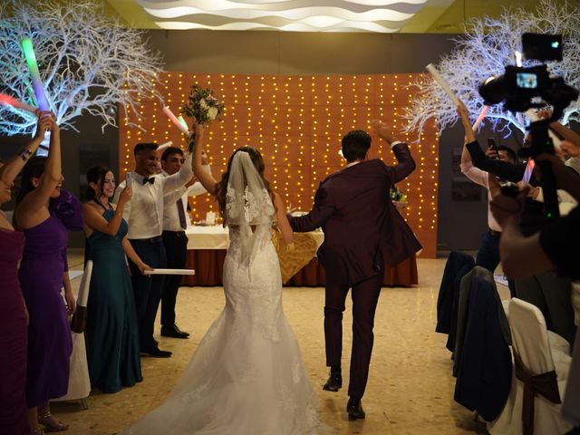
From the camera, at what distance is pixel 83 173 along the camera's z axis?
1315cm

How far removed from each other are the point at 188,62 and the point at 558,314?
10.1 meters

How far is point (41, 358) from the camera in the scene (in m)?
3.47

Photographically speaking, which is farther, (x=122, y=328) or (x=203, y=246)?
(x=203, y=246)

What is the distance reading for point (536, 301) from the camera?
13.7ft

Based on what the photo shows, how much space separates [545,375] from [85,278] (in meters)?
2.71

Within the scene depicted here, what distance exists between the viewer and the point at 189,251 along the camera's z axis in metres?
8.62

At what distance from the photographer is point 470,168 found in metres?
4.97

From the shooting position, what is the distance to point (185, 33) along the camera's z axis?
12.5 meters

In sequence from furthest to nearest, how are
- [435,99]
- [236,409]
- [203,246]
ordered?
[435,99] > [203,246] > [236,409]

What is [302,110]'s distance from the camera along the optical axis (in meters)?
12.1

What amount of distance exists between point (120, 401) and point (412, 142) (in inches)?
346

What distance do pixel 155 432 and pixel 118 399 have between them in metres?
0.90

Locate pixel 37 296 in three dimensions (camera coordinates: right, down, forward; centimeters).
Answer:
(-140, 44, 344)

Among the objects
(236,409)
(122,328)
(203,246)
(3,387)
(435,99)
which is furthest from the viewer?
(435,99)

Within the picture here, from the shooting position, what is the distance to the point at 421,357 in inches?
209

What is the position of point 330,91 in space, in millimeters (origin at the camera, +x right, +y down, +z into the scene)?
(781, -2447, 12039)

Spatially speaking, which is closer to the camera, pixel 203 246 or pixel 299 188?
pixel 203 246

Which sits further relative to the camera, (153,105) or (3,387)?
(153,105)

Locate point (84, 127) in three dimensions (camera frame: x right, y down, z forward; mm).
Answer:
(-4329, -1902, 13117)

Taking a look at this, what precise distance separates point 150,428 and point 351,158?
2018mm

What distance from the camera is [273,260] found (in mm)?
3807

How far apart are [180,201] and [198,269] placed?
3161 millimetres
